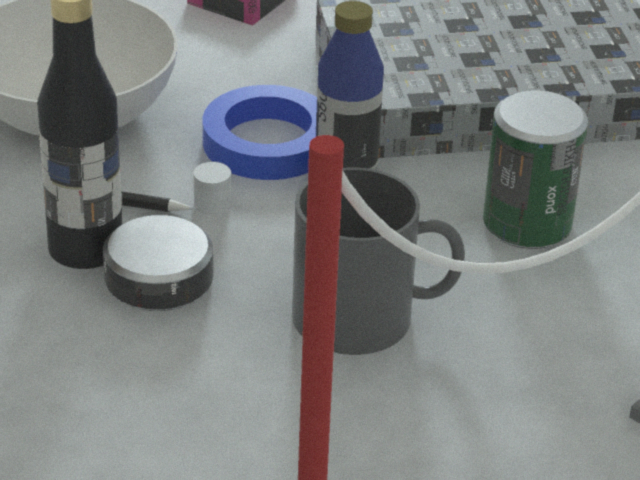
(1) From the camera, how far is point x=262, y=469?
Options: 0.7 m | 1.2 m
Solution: 1.2 m
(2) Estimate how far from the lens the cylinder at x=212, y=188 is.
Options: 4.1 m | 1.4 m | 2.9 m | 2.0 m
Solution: 1.4 m
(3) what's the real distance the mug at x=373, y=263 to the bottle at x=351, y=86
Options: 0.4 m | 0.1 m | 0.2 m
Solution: 0.2 m
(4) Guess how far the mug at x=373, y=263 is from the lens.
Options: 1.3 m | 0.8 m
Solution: 1.3 m
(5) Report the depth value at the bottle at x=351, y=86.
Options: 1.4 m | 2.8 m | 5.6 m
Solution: 1.4 m
